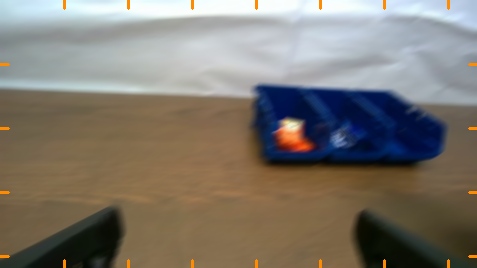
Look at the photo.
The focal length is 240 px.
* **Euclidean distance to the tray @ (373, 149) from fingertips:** 39 centimeters
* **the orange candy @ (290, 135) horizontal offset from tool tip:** right 7 centimeters
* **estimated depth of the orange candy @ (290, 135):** 39 centimeters
